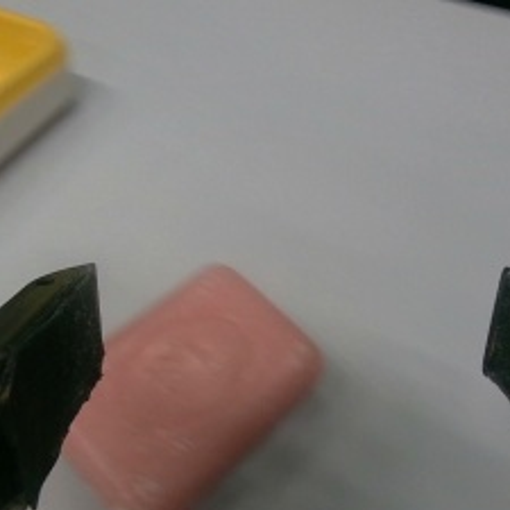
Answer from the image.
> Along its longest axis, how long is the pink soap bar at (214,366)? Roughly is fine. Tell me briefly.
Taking its longest dimension, the pink soap bar at (214,366) measures about 0.07 meters.
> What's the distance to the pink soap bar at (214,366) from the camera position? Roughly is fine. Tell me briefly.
From the viewpoint of this photo, the pink soap bar at (214,366) is 0.14 meters away.
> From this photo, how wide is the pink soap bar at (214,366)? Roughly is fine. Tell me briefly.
Width-wise, the pink soap bar at (214,366) comes in at 0.05 meters.
